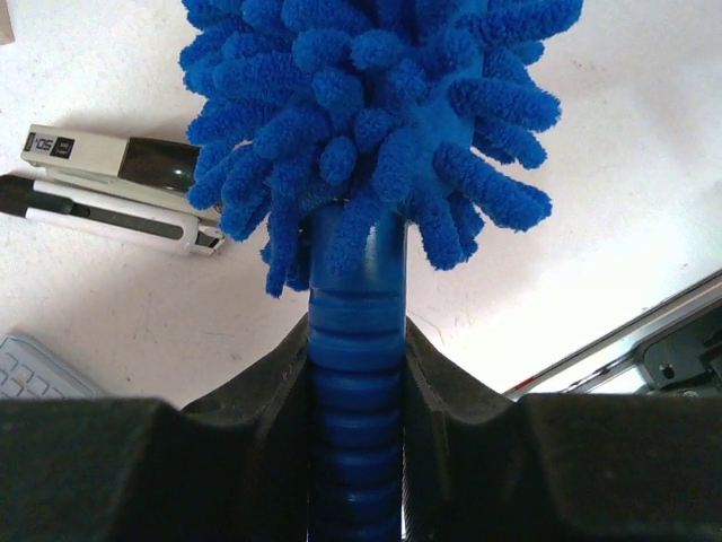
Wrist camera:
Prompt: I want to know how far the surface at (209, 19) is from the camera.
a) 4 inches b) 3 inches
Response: a

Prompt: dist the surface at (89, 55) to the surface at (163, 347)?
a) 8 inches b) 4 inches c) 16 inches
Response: a

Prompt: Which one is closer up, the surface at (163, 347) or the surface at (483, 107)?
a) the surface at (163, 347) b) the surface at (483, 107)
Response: b

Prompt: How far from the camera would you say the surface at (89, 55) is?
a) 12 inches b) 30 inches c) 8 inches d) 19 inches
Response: a

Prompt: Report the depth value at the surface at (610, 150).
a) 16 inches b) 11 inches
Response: b

